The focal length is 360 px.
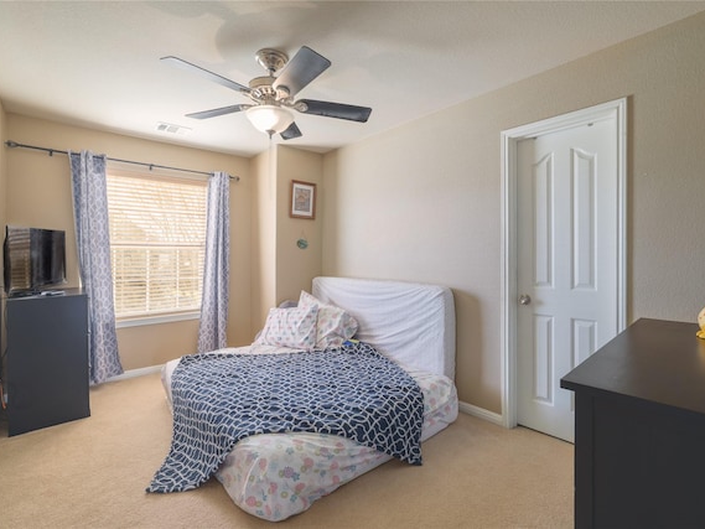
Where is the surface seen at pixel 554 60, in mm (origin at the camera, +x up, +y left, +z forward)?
(1248, -1234, 2168)

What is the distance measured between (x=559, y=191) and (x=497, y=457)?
1.75 metres

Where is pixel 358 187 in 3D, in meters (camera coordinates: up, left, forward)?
(0.80, -0.07, 3.75)

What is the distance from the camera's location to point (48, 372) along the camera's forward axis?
2607 millimetres

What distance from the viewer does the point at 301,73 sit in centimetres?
176

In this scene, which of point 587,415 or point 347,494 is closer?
point 587,415

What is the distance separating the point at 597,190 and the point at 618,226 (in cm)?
29

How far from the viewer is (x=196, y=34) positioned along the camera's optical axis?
193 centimetres

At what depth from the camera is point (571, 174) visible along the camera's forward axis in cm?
230

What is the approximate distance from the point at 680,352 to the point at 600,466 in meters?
0.64

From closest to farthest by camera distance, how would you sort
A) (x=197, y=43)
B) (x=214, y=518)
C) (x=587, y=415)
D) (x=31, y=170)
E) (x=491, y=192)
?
(x=587, y=415)
(x=214, y=518)
(x=197, y=43)
(x=491, y=192)
(x=31, y=170)

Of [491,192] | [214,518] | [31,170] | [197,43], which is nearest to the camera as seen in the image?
[214,518]

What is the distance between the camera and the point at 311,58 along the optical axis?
5.29ft

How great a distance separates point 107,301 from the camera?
3.42 meters

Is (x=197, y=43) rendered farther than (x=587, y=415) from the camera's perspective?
Yes

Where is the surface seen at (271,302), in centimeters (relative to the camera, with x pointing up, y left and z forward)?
(-42, 88, 396)

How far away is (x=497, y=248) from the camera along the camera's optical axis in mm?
2583

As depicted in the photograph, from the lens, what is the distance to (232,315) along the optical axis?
4.32 m

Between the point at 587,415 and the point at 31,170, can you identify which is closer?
the point at 587,415

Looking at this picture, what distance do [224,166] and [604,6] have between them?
371cm

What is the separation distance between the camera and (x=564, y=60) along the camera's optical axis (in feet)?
7.11

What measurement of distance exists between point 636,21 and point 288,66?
70.2 inches

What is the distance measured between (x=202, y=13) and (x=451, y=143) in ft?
6.21
